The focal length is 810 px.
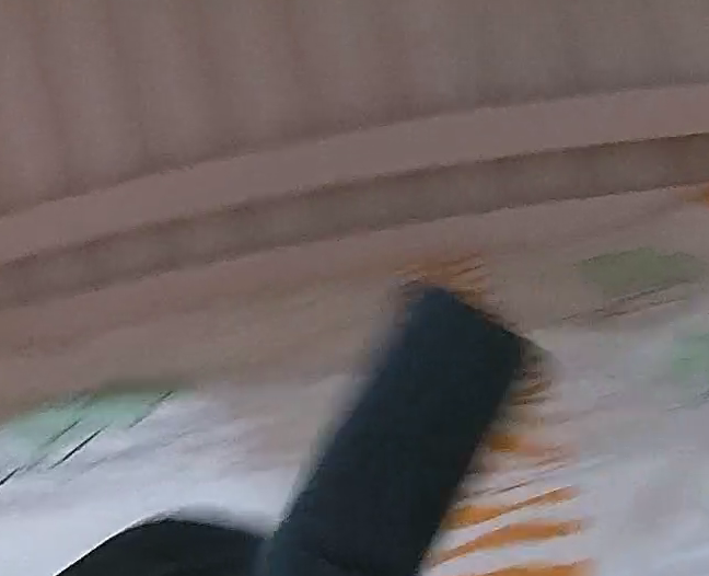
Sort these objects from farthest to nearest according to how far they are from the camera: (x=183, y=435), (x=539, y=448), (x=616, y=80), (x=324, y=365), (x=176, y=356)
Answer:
(x=616, y=80) > (x=176, y=356) > (x=324, y=365) > (x=183, y=435) > (x=539, y=448)

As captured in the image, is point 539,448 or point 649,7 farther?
point 649,7

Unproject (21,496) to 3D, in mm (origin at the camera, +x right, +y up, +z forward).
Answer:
(-298, -179, 667)

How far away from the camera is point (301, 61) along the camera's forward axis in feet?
3.628

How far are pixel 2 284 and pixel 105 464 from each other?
2.073 ft

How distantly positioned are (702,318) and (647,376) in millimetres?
132

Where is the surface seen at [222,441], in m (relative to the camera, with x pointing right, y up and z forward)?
(-0.114, -0.132, 0.689)

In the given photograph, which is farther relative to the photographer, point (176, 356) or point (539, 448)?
point (176, 356)

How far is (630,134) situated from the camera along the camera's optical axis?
1.045 meters

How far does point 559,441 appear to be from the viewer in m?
0.577

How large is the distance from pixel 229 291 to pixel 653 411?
0.661 m

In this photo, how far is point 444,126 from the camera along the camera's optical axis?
1.071 m

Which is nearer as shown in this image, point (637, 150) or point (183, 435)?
point (183, 435)

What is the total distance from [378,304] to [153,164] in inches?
16.65

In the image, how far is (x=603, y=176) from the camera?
1.089m

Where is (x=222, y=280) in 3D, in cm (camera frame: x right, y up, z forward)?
(-18.1, 1.2, 112.1)

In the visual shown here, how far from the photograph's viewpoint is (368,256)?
108.9 centimetres

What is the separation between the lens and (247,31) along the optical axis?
1102 millimetres

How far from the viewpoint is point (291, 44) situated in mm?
1101

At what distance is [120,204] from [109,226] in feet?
0.120

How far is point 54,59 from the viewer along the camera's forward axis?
1130mm

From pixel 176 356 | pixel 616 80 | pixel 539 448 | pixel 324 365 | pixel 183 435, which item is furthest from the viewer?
pixel 616 80

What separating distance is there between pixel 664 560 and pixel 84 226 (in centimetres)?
95.6
